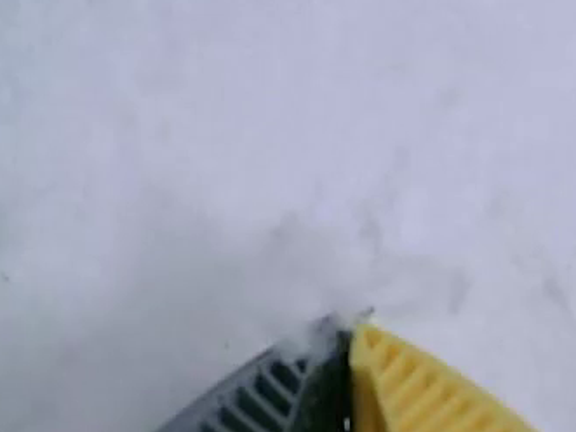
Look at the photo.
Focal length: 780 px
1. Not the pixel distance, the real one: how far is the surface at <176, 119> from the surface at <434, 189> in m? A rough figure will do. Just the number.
0.05
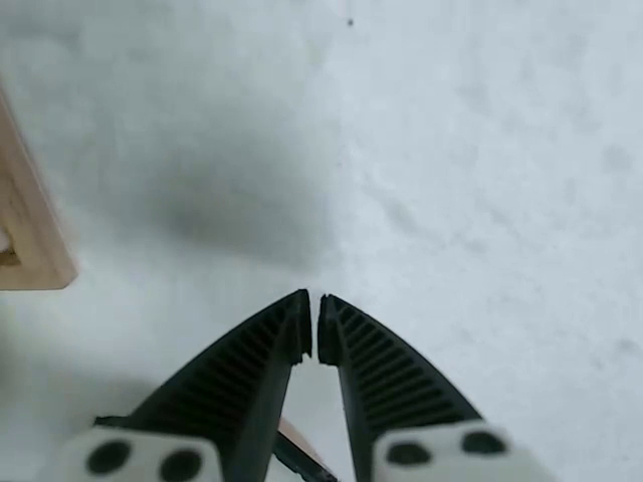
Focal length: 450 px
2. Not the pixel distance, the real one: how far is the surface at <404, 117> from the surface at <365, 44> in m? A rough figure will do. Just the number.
0.02
